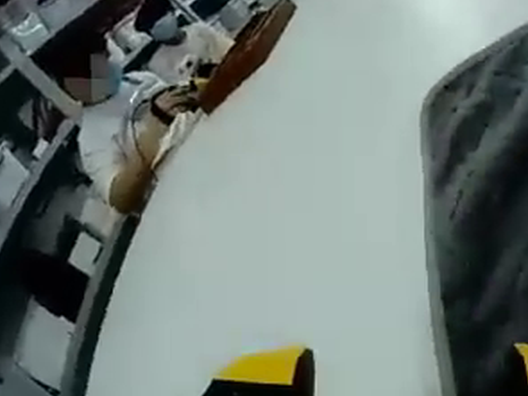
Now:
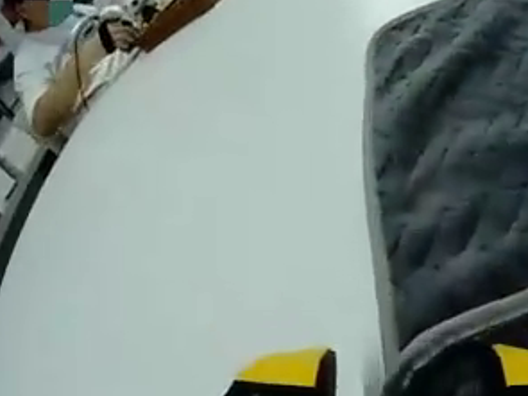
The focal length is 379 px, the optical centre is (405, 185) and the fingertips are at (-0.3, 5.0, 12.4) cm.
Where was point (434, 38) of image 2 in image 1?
[492, 101]
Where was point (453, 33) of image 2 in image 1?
[514, 90]
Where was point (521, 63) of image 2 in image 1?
out of view
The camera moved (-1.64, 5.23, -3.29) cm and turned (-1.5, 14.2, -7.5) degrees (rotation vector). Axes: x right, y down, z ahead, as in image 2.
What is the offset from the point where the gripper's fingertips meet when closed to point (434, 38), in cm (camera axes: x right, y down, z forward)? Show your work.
Match in image 1: (492, 101)
Lens distortion: too large to triangulate
Depth by eye ≈ 25.6 cm
Right of the camera ≈ 2.0 cm
Down from the camera ≈ -10.4 cm
From the fingertips = (right, down, depth) - fingertips = (2.0, -10.4, 25.6) - (-0.3, 5.0, 12.4) = (2.3, -15.4, 13.2) cm
Would closing now pinch that exact spot? no
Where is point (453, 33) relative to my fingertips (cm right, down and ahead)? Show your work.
Match in image 1: (514, 90)
Lens distortion: too large to triangulate
Depth by eye ≈ 25.2 cm
Right of the camera ≈ 3.4 cm
Down from the camera ≈ -10.7 cm
From the fingertips = (right, down, depth) - fingertips = (3.4, -10.7, 25.2) - (-0.3, 5.0, 12.4) = (3.7, -15.7, 12.8) cm
Would closing now pinch that exact spot? no
